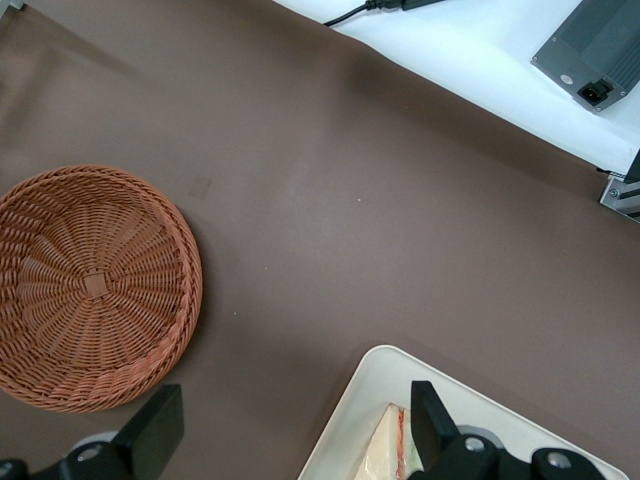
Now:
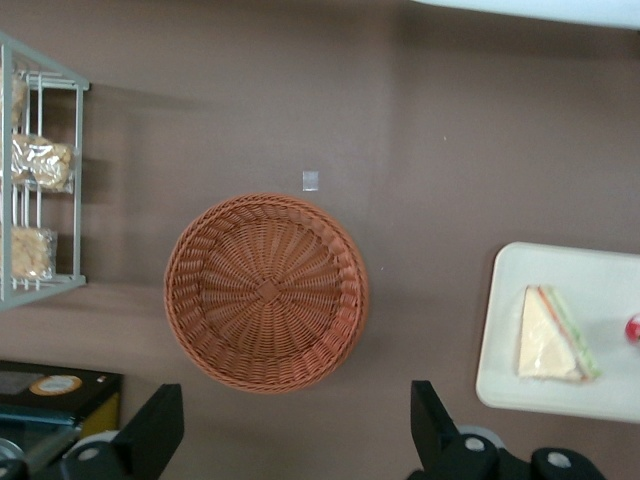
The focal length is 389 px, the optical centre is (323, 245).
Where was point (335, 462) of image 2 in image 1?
out of view
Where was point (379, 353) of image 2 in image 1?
[191, 411]
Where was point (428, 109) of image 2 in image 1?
[353, 163]
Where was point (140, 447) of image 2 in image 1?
on the gripper
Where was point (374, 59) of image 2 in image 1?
[317, 92]
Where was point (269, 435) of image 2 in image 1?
[20, 460]
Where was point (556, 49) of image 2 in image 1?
[510, 156]
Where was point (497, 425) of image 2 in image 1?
out of view
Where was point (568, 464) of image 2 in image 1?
on the gripper
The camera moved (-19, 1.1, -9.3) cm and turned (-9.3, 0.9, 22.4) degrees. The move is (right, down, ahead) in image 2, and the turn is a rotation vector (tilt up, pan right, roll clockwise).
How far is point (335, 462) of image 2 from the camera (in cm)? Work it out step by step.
Same point in image 1: out of view, so can't triangulate
Estimated depth ≈ 63.9 cm
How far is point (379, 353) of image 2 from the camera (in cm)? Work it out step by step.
Same point in image 1: (191, 411)
Lens distortion: small
With the camera's turn undone = (191, 411) rotated by (9.3, -0.9, -22.4) degrees = (250, 378)
Parallax in x = 250 - 379 = -129 px
Pixels from centre = 250 - 323 = -73 px
Depth = (focal length * move right - pixels from centre * move ahead) / parallax = (389 * (-19) - (-73) * (-9.3)) / (-129) = (-7391 - 678.9) / (-129) = -8069.9 / (-129) = 62.6 cm
